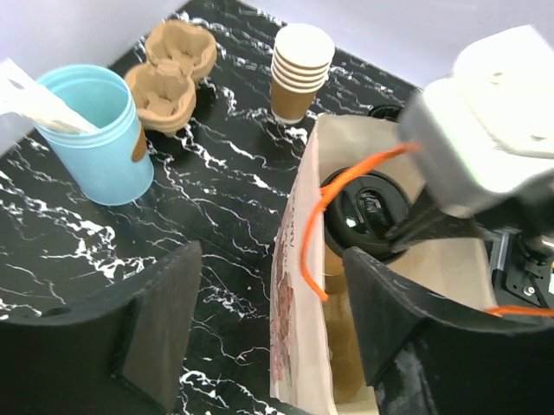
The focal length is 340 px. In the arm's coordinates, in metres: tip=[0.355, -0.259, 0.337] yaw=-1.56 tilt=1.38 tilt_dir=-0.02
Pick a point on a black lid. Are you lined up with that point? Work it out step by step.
Black lid: at (372, 203)
Going straight down, the gripper lands at: (239, 348)
Error right in the image ≈ 0.092 m
Error up in the image ≈ 0.086 m
Image right, in the arm's axes = (cos(yaw), sin(yaw)) = (cos(-1.56), sin(-1.56)) = (0.011, -1.000)
Image up, in the arm's axes = (-sin(yaw), cos(yaw)) = (1.000, 0.011)
Move = error right × image right + error up × image up = 0.092 × (0.011, -1.000) + 0.086 × (1.000, 0.011) = (0.087, -0.091) m
New position = tip + move = (0.355, -0.259) + (0.087, -0.091) = (0.442, -0.350) m
Length of the move = √(0.087² + (-0.091)²) = 0.126 m
Lined up (within 0.02 m)? 0.126 ≥ 0.02, so no
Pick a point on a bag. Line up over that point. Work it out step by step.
Bag: at (451, 267)
Going straight down, the gripper lands at: (239, 348)
Error right in the image ≈ 0.149 m
Error up in the image ≈ 0.033 m
Image right, in the arm's axes = (cos(yaw), sin(yaw)) = (cos(-1.56), sin(-1.56)) = (0.011, -1.000)
Image up, in the arm's axes = (-sin(yaw), cos(yaw)) = (1.000, 0.011)
Move = error right × image right + error up × image up = 0.149 × (0.011, -1.000) + 0.033 × (1.000, 0.011) = (0.035, -0.149) m
New position = tip + move = (0.355, -0.259) + (0.035, -0.149) = (0.390, -0.408) m
Length of the move = √(0.035² + (-0.149)²) = 0.153 m
Already lined up (within 0.02 m)? 0.153 ≥ 0.02, so no
